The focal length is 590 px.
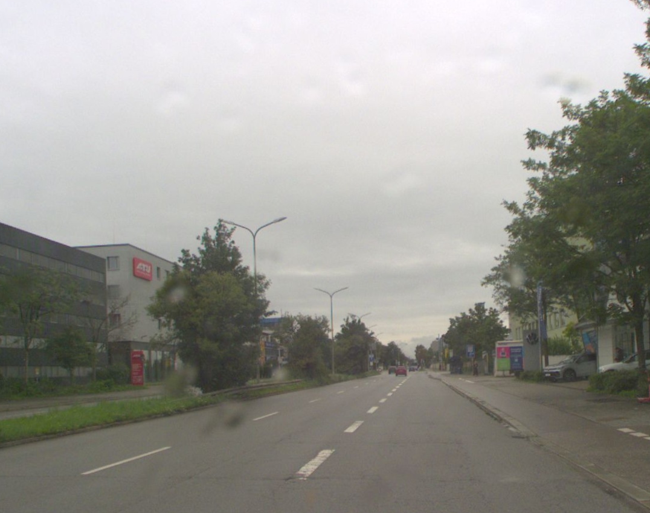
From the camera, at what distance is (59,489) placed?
726 centimetres

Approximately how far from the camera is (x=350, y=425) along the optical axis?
15050 millimetres

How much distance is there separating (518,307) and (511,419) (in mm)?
25576

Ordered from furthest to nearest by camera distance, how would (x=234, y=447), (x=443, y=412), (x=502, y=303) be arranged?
1. (x=502, y=303)
2. (x=443, y=412)
3. (x=234, y=447)

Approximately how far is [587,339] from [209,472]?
170 ft

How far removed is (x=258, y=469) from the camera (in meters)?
8.33

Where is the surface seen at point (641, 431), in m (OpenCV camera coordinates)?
(6.67, 3.58, 11.34)

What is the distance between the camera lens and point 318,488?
695cm

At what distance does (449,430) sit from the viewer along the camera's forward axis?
1341 centimetres

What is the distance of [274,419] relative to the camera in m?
17.0

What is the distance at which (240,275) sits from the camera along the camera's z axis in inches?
1175

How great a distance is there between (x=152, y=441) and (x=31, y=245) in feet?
134

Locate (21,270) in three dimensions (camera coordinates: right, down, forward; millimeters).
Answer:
(-22610, 1368, 46897)

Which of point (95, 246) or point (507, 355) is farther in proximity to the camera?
point (95, 246)

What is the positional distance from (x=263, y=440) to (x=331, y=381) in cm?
4154

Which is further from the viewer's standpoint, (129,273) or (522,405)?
(129,273)

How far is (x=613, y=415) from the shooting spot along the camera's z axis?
14.5m

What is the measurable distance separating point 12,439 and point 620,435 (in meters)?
12.4

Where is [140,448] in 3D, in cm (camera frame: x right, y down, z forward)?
(-344, 359, 1092)

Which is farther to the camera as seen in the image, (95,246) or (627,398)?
(95,246)

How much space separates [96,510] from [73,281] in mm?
40772

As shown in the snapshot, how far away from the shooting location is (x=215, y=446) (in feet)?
37.0

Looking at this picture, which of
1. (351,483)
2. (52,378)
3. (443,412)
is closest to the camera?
(351,483)
